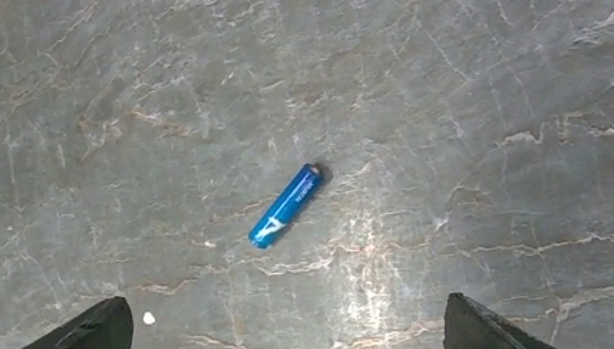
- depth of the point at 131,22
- Somewhere near 12.4 inches.
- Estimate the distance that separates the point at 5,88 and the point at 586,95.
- ~12.0 inches
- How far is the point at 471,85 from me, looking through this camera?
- It's roughly 9.4 inches from the lens.
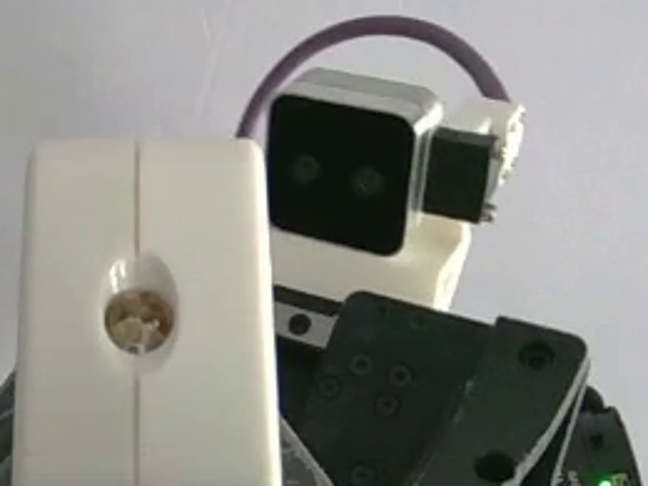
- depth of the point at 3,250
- Somewhere near 30.4 inches.
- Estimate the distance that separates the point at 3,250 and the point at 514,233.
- ~14.4 inches
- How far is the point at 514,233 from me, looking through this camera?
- It's roughly 30.3 inches from the lens.
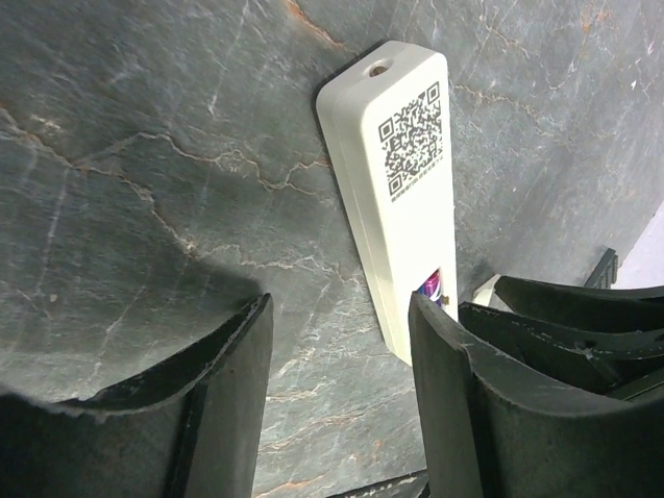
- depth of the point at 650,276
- Somewhere near 29.1 inches.
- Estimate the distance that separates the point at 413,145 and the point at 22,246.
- ~3.9 inches
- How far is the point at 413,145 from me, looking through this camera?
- It's roughly 5.1 inches from the lens.
